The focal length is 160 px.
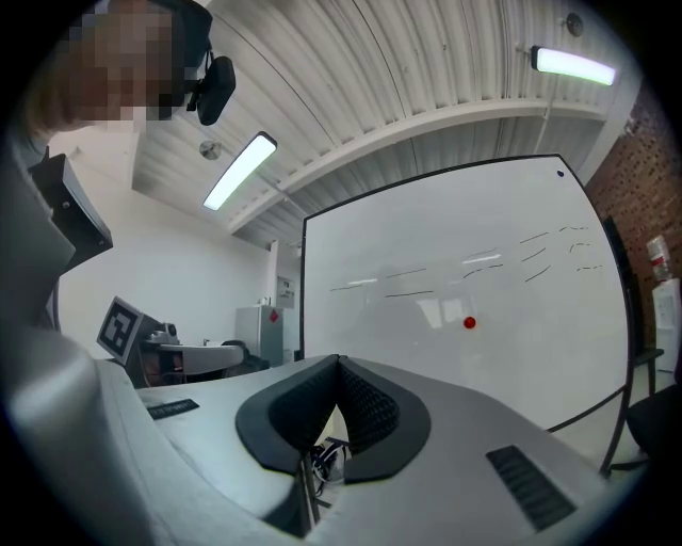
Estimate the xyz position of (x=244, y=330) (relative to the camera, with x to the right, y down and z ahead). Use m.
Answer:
(-1.558, 0.936, 2.300)

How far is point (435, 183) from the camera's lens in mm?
529

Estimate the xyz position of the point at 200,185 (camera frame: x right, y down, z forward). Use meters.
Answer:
(-1.992, -1.240, 1.694)

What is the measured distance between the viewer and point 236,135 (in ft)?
4.152

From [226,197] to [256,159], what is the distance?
696 mm

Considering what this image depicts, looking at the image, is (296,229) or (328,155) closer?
(328,155)

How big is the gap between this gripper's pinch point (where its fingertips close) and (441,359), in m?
0.452

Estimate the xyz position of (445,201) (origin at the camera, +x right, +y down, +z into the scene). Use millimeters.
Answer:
(379, -257, 496)

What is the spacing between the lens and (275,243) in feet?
11.580

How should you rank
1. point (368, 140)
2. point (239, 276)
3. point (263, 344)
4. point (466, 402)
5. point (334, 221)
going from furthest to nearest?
1. point (239, 276)
2. point (263, 344)
3. point (368, 140)
4. point (334, 221)
5. point (466, 402)

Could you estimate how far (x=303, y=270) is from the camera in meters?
0.714

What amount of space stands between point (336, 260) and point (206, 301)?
105.41 inches

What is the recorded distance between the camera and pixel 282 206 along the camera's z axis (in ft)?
8.288

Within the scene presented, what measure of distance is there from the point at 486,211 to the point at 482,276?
0.233 metres

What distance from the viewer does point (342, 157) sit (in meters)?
1.536

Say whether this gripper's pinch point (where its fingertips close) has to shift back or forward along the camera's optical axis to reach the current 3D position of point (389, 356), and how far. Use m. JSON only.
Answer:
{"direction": "forward", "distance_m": 0.349}

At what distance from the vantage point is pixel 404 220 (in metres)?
0.553

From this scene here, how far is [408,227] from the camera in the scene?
0.540 meters

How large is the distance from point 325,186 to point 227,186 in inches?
51.08

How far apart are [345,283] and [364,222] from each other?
256 mm

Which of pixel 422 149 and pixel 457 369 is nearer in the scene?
pixel 457 369

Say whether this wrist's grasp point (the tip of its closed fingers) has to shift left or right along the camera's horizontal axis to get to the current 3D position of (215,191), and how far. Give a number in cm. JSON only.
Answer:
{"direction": "left", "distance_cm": 142.1}

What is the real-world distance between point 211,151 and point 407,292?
6.405 ft

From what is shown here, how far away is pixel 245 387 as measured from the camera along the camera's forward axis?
0.070 metres

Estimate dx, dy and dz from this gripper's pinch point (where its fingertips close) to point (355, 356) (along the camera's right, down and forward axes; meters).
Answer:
(0.055, 0.231, 0.397)

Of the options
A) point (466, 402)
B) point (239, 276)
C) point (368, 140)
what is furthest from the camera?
point (239, 276)

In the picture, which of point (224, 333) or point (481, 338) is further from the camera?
point (224, 333)
